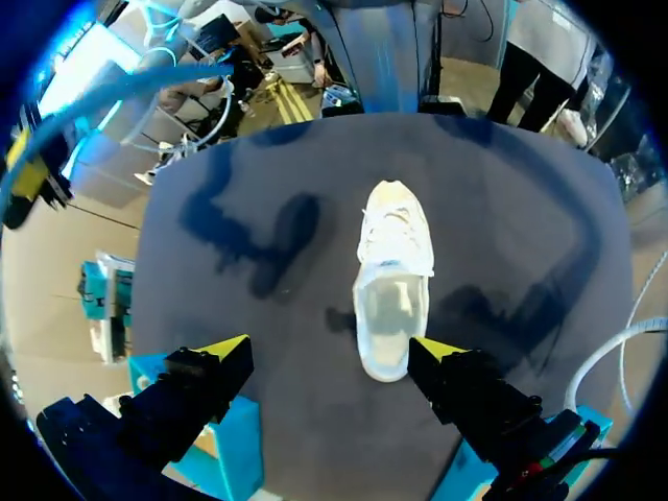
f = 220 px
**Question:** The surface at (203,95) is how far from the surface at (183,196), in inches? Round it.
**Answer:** Roughly 54 inches in a straight line.

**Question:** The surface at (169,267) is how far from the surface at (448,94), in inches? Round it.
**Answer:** Roughly 77 inches in a straight line.

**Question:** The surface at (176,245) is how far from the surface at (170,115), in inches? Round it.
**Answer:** Roughly 59 inches in a straight line.

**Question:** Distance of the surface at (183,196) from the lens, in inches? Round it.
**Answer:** The surface at (183,196) sits about 22 inches away.

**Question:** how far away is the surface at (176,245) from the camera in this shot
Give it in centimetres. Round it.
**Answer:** The depth is 52 centimetres.

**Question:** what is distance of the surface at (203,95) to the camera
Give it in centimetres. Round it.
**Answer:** I'd estimate 118 centimetres.

